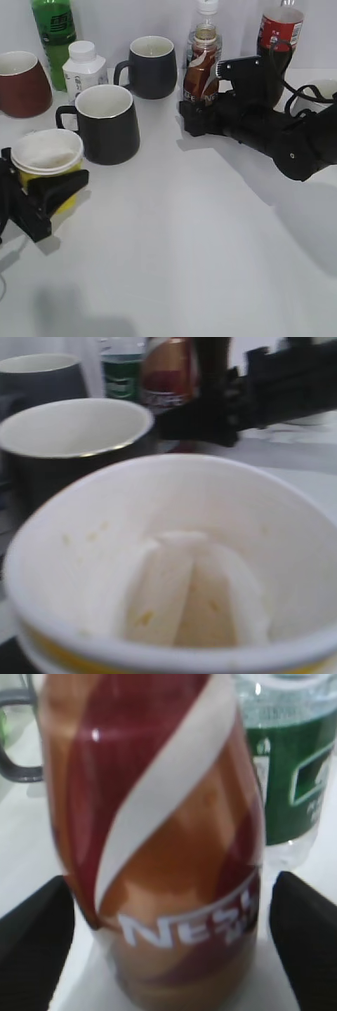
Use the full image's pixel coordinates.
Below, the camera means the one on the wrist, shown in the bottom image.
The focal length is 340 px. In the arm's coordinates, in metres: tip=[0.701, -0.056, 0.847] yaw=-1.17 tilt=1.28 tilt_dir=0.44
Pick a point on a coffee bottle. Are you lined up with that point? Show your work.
Coffee bottle: at (161, 835)
Going straight down, the gripper lands at: (183, 953)
Offset right in the image ≈ 0.003 m
Offset up in the image ≈ -0.020 m, after correcting for the viewing angle (in raw pixels, the point is above the landing spot)
Image right, in the arm's axes = (cos(yaw), sin(yaw)) = (cos(-1.17), sin(-1.17)) = (0.390, -0.921)
Image up, in the arm's axes = (-sin(yaw), cos(yaw)) = (0.921, 0.390)
Move = offset right * image right + offset up * image up = 0.003 * (0.390, -0.921) + (-0.020) * (0.921, 0.390) = (-0.017, -0.011) m
Target = tip + move = (0.701, -0.056) + (-0.017, -0.011) = (0.684, -0.067) m
Length of the move = sqrt((-0.017)^2 + (-0.011)^2) = 0.02025 m
Lined up (within 0.02 m)? 0.02025 >= 0.02, so no
